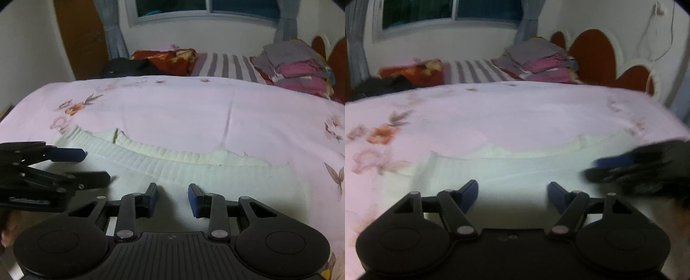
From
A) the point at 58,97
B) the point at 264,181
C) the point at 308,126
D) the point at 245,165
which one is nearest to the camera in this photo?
the point at 264,181

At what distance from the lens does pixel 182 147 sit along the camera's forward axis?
20.8 cm

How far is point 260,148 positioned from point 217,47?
1.63 metres

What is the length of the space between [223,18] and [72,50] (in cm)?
205.5

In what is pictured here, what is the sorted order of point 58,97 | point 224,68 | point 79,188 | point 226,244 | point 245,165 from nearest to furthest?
point 226,244
point 79,188
point 245,165
point 58,97
point 224,68

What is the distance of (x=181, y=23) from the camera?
1299 millimetres

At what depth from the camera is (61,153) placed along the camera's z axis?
18.7 cm

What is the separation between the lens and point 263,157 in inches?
7.20

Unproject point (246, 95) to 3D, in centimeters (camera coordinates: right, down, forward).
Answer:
(14.3, -10.4, 27.8)

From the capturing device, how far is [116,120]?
266 millimetres

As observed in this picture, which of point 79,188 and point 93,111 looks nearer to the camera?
point 79,188

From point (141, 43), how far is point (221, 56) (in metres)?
0.92

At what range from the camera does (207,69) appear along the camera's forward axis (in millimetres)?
1091

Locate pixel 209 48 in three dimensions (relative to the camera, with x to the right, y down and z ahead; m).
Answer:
(0.376, -1.056, 1.427)

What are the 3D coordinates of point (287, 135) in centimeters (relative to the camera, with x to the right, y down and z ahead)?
(17.7, -2.1, 20.3)

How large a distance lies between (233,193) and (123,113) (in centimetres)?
22.4

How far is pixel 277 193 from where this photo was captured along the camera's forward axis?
0.14 m

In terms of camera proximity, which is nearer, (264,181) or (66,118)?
(264,181)

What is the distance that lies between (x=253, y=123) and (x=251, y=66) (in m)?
1.22

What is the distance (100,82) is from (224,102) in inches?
13.75

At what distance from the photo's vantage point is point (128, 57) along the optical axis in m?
1.67

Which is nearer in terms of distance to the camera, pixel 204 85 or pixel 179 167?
pixel 179 167

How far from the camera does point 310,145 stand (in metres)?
0.19
